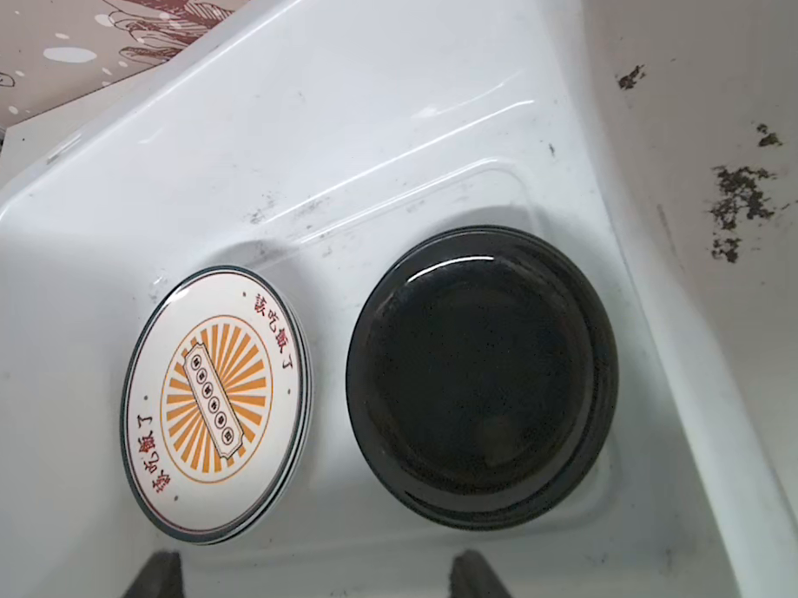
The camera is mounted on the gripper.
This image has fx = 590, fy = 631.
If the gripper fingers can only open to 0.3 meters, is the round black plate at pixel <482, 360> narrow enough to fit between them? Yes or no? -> yes
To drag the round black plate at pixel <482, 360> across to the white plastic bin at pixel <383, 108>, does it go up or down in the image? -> up
